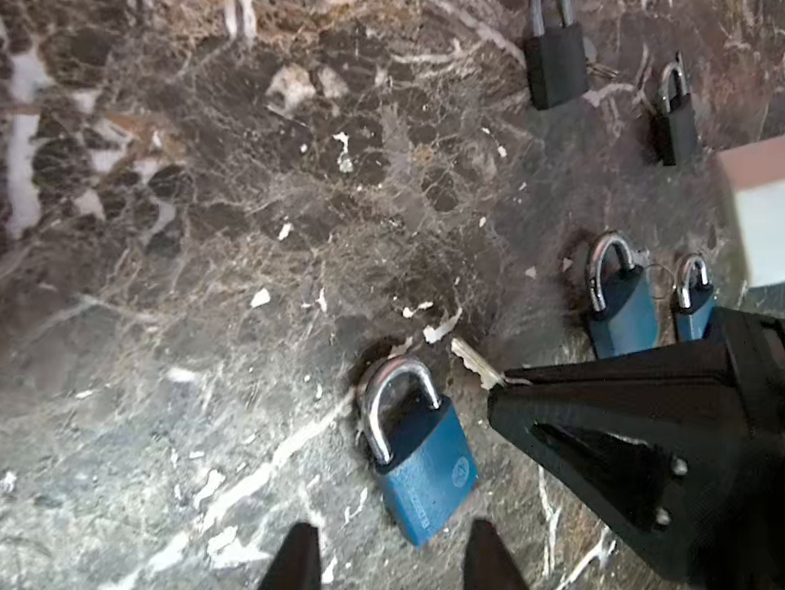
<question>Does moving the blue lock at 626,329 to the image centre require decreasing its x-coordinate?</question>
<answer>yes</answer>
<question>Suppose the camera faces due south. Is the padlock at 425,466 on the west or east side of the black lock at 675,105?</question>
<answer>east</answer>
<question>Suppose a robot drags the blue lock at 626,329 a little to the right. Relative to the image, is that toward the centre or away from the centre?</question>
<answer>away from the centre</answer>
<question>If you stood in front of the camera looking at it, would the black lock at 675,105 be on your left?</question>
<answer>yes</answer>
